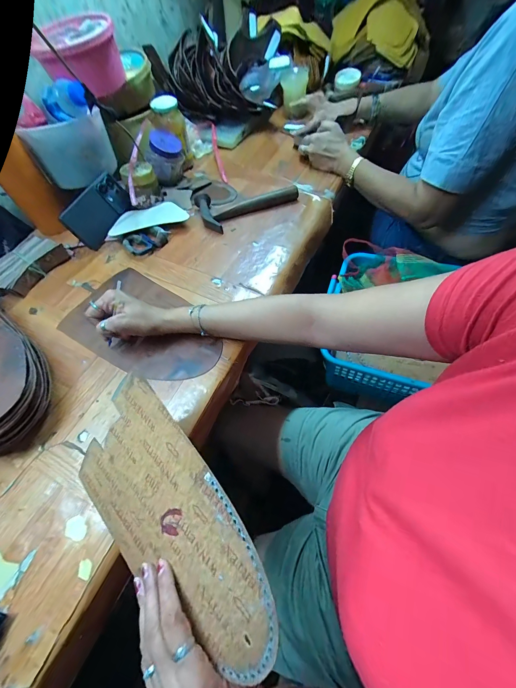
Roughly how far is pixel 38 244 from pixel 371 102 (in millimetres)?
834

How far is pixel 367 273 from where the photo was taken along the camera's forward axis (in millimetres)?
659

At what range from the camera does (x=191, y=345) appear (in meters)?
0.447

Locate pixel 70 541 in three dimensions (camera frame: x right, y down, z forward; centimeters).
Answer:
(-21.2, 22.3, 32.5)

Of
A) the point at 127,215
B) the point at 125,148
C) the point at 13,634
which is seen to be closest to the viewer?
the point at 13,634

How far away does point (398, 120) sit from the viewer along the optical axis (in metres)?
0.795

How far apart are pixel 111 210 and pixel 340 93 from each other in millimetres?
865

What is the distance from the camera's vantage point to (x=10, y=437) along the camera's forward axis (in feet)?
1.195

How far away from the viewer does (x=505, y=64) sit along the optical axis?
42.3 cm

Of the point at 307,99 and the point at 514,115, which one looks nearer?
the point at 514,115

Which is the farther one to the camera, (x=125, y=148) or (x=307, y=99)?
(x=307, y=99)

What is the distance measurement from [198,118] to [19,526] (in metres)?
1.019

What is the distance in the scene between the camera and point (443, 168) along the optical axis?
506 millimetres

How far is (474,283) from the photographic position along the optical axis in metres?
0.231

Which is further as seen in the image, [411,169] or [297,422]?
[411,169]

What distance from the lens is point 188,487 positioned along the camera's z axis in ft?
0.870

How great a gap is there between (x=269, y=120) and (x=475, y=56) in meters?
0.528

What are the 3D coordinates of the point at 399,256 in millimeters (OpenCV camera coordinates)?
(294, -182, 596)

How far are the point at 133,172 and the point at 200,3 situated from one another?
87.0 cm

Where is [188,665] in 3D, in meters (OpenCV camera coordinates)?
(-0.053, 0.245, 0.219)

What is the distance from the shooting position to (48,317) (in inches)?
20.07

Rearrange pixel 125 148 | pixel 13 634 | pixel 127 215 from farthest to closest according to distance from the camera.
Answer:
pixel 125 148, pixel 127 215, pixel 13 634

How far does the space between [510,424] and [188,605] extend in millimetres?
290
